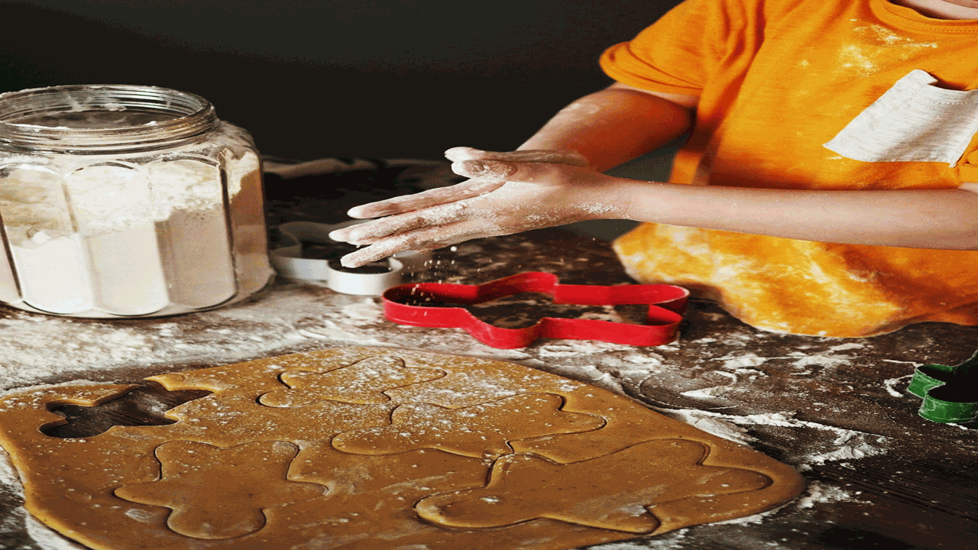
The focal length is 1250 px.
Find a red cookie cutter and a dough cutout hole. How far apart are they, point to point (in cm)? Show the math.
Red cookie cutter: pixel (545, 327), depth ~ 52.2 cm
Dough cutout hole: pixel (121, 411), depth ~ 45.3 cm
Gap in the image plane ~ 15.9 cm
Depth gap = 52.2 - 45.3 = 6.9 cm
Straight-line distance = sqrt(gap in the image plane**2 + depth gap**2) = sqrt(15.9**2 + 6.9**2) = 17.3 cm
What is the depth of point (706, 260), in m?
0.584
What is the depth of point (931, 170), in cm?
53.3
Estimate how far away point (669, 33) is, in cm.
59.0
